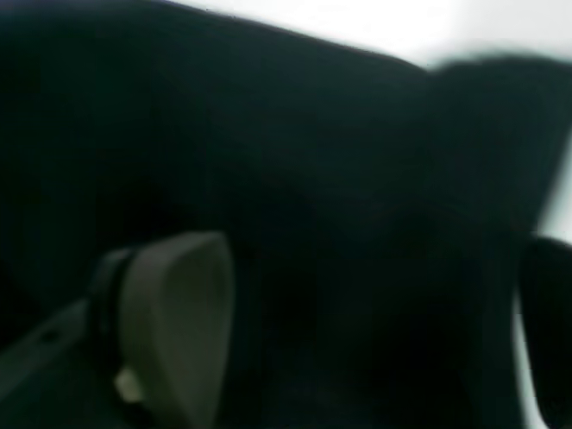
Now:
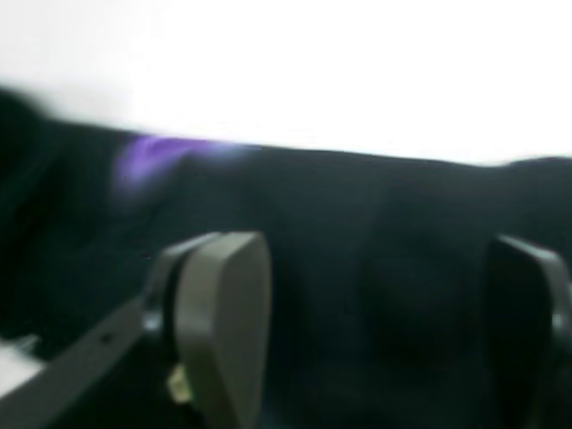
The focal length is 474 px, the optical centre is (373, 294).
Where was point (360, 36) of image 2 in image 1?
out of view
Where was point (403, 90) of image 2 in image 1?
out of view
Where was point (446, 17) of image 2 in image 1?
out of view
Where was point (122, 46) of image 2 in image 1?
out of view
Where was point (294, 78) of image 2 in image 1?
out of view
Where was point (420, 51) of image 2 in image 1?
out of view
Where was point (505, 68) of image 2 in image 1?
out of view
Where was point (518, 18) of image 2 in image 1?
out of view
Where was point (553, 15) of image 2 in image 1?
out of view
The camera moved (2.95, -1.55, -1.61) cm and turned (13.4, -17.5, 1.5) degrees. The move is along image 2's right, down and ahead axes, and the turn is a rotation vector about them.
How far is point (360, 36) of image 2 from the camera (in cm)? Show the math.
Same point in image 1: out of view, so can't triangulate
Depth ≈ 23.2 cm
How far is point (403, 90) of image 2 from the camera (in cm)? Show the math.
Same point in image 1: out of view, so can't triangulate
Depth ≈ 22.0 cm
